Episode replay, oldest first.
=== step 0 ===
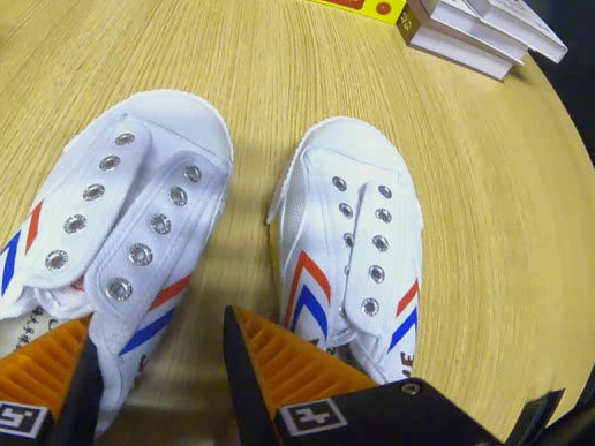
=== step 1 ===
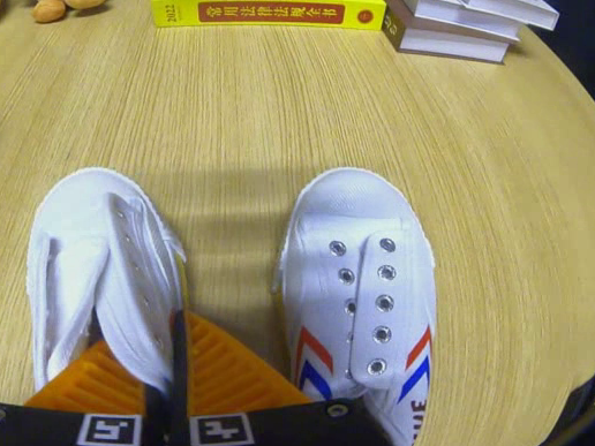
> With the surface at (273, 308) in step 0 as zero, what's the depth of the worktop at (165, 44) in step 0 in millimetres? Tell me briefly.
Something like 64 millimeters.
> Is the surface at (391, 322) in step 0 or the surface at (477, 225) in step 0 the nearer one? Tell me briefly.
Looks like the surface at (391, 322) in step 0.
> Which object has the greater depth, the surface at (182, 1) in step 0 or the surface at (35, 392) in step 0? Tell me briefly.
I think the surface at (182, 1) in step 0.
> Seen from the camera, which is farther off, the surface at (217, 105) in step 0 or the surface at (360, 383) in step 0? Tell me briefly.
That would be the surface at (217, 105) in step 0.
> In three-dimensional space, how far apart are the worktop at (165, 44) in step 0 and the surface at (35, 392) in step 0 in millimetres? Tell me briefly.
298 millimeters
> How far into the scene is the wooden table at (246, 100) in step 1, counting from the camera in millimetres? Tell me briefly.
It's 292 millimeters away.
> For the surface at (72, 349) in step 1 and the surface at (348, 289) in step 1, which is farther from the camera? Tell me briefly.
The surface at (348, 289) in step 1 is the farther one.
